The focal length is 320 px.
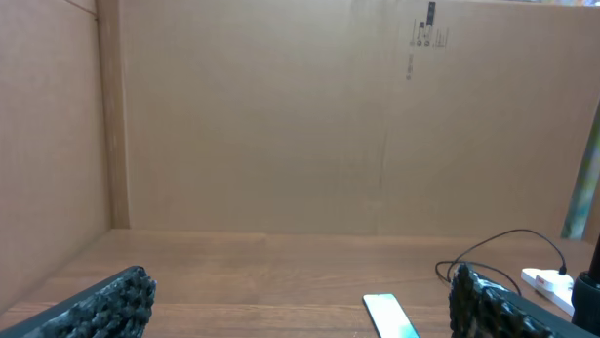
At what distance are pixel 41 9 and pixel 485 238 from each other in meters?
1.43

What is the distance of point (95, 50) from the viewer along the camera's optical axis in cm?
93.2

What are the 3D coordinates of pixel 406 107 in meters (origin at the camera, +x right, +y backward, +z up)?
(0.335, -0.991, 0.192)

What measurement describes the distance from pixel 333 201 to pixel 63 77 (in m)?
0.82

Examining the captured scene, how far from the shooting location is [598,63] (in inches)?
37.95

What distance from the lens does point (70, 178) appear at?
0.85m

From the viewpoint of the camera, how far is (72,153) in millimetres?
856

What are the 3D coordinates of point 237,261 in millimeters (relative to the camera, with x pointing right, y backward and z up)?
(-171, -872, -253)

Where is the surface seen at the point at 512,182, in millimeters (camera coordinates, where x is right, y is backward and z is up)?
(720, -1050, -44)

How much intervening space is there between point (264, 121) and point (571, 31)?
3.196ft

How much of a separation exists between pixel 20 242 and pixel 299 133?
2.405 feet

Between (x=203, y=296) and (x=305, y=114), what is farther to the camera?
(x=305, y=114)

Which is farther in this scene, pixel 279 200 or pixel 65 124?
pixel 279 200

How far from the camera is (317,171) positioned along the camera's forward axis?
3.369ft

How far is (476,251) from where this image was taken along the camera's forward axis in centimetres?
97.7

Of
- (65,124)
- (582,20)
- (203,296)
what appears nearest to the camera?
(203,296)

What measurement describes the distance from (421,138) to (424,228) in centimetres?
31.0

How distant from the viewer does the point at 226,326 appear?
627 mm

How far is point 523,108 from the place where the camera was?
3.267 ft

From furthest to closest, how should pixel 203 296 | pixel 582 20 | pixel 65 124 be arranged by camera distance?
pixel 582 20, pixel 65 124, pixel 203 296

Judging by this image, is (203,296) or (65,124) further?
(65,124)

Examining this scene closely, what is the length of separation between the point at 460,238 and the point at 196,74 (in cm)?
101.2

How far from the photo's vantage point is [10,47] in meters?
0.66
